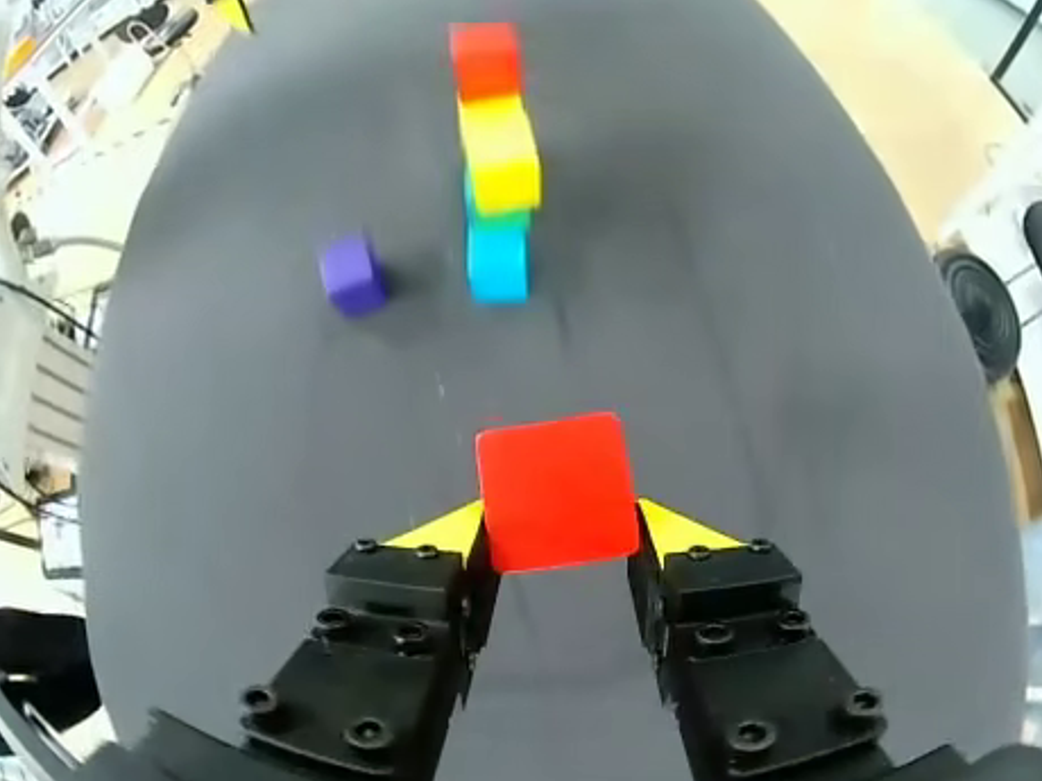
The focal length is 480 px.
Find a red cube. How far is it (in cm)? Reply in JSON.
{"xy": [558, 490], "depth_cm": 9.8}
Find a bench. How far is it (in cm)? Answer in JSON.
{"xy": [793, 256], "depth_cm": 29.1}
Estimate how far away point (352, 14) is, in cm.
40.9
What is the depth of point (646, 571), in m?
0.091
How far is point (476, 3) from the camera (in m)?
0.411
